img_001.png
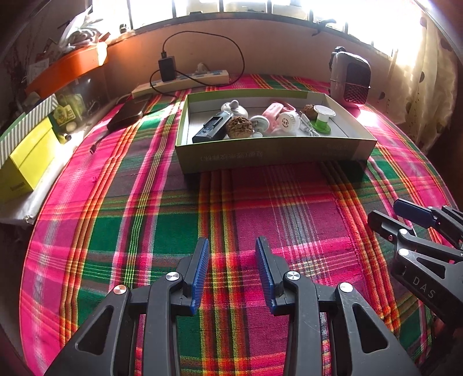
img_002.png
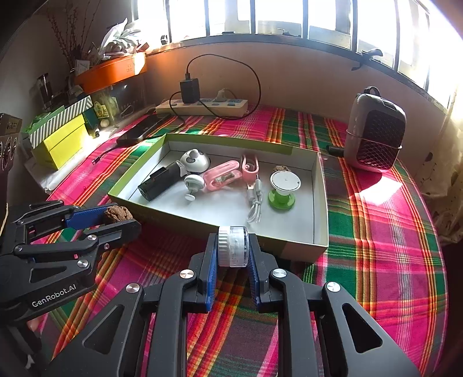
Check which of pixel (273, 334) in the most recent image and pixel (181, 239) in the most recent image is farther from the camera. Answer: The farther one is pixel (181, 239) in the most recent image.
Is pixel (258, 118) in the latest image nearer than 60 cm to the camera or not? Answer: Yes
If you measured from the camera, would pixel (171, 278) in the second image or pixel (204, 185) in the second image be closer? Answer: Going with pixel (171, 278) in the second image.
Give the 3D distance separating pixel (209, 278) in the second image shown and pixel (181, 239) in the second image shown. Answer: 10.9 cm or so.
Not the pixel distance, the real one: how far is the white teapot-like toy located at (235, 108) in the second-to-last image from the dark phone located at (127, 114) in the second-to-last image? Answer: Best guess: 20.9 cm.
